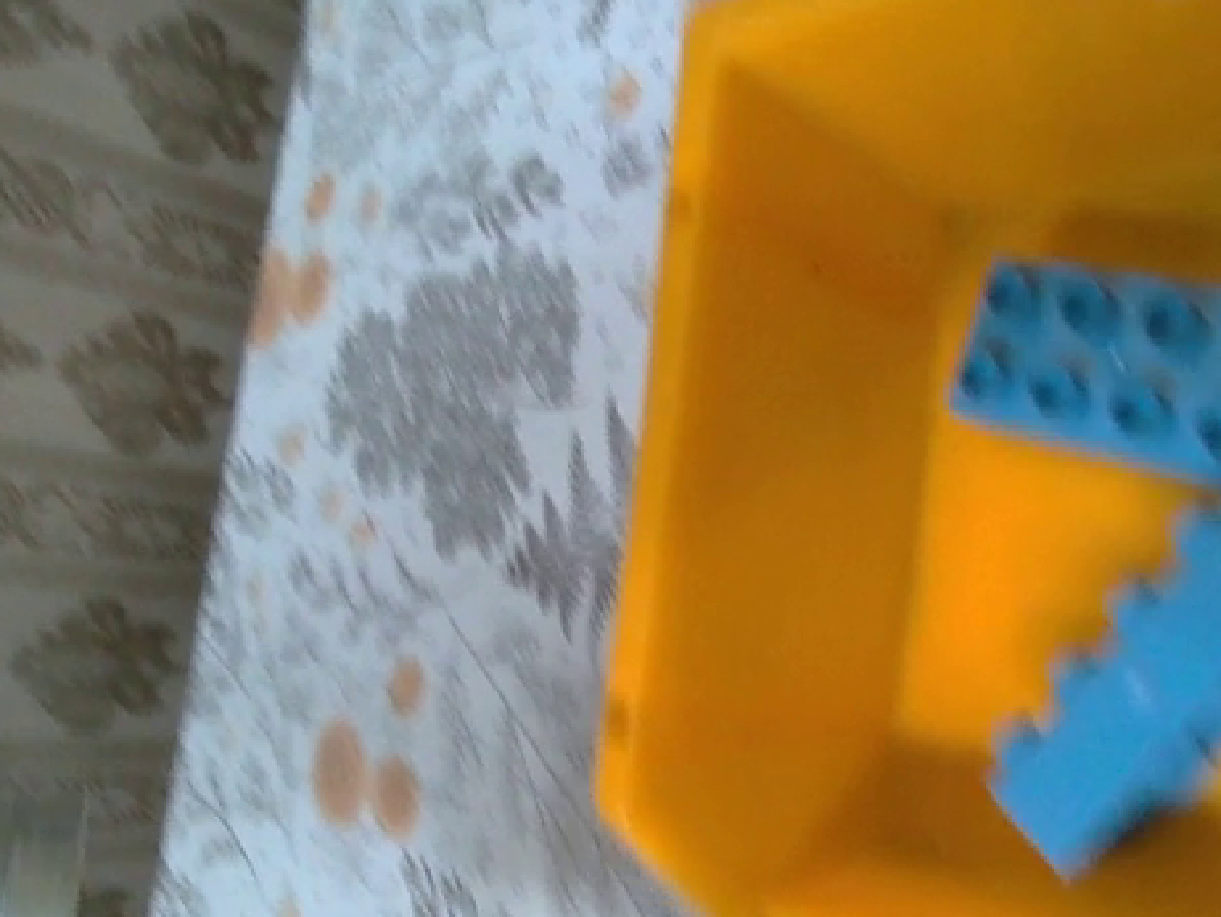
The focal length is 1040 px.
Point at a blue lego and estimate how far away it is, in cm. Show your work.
Position in the image: (1177, 379)
Opposite edges: (1118, 455), (1164, 278)
Size in the image = sqrt((1164 - 1118)^2 + (455 - 278)^2) = 183 px
True size ≈ 3.1 cm
Depth = focal length * true size / size in the image = 1040 * 3.1 / 183 = 17.6 cm
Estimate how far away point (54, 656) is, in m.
0.493
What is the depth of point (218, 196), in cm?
50.5
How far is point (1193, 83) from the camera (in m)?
0.164
